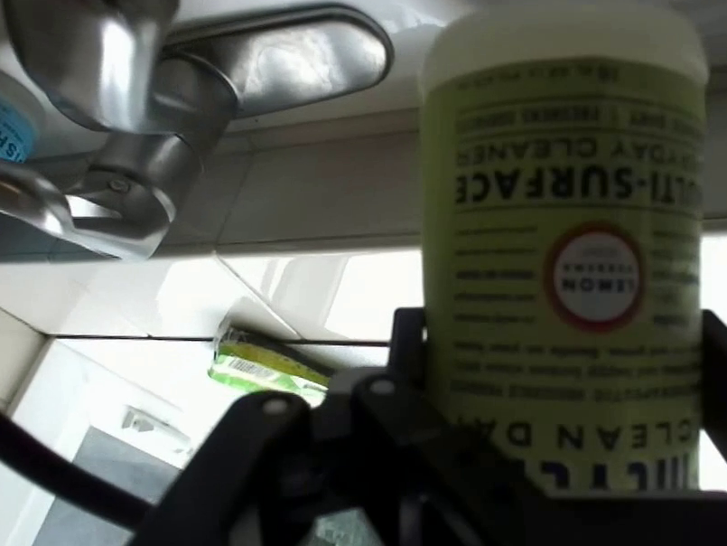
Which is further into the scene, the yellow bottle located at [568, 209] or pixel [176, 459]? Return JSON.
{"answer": "pixel [176, 459]"}
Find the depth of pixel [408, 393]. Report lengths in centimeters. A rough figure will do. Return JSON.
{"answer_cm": 12}
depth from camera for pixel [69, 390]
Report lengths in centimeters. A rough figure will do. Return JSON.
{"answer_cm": 67}
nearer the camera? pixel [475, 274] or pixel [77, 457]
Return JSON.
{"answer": "pixel [475, 274]"}
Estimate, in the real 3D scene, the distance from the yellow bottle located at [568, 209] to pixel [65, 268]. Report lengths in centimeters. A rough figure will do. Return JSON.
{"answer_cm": 45}
